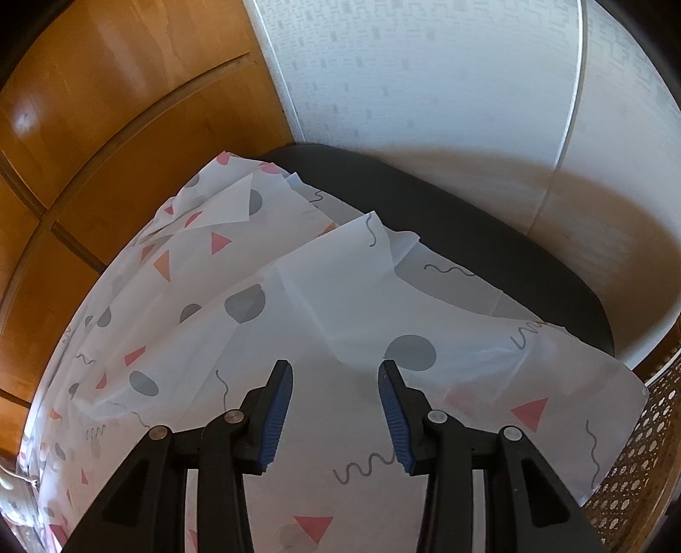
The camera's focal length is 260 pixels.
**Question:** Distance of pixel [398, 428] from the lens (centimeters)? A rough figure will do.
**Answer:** 8 centimeters

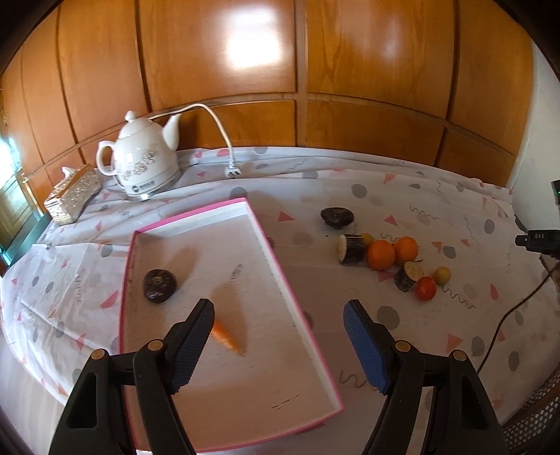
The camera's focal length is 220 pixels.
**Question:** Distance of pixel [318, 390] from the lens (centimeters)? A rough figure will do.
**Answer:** 16 centimeters

